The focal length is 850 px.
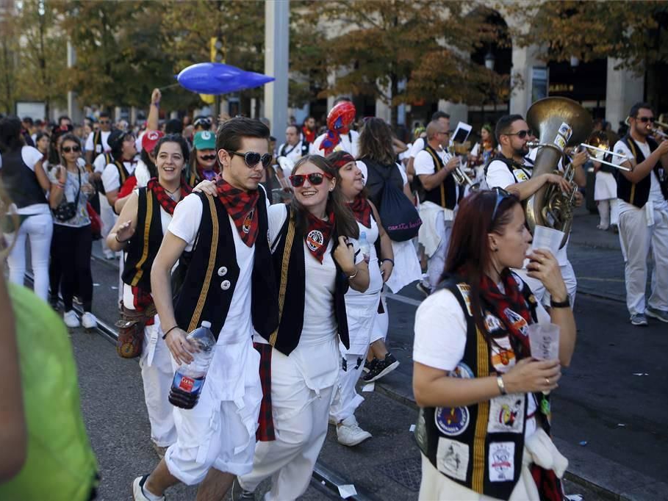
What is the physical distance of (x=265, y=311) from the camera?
3934 millimetres

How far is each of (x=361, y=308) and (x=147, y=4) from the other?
2705cm

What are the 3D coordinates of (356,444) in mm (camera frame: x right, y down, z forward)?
(141, 1200, 5246)

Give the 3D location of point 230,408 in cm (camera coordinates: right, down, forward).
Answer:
(-46, 71, 381)

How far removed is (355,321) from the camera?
17.7ft

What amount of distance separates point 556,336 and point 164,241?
6.04ft

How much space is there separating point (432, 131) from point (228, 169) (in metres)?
5.02

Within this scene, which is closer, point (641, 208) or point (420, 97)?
point (641, 208)

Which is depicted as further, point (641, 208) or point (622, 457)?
point (641, 208)

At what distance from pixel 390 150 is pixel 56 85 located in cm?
2971

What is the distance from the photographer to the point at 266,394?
3.92m

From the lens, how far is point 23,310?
1626mm

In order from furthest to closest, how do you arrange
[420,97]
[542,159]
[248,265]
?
[420,97] > [542,159] > [248,265]

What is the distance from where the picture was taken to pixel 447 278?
2873mm

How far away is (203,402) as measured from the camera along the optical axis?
12.2 feet

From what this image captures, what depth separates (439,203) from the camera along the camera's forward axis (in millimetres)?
9069

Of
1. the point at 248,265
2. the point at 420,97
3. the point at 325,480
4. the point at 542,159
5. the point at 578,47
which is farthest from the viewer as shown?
the point at 420,97

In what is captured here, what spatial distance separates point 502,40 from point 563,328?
18383 mm

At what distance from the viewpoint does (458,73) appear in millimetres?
21168

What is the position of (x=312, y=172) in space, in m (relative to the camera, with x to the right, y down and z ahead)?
(-0.10, -0.38, 4.16)

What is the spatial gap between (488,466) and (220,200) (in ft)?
5.80

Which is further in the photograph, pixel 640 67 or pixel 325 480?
pixel 640 67

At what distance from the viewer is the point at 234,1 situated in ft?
78.7
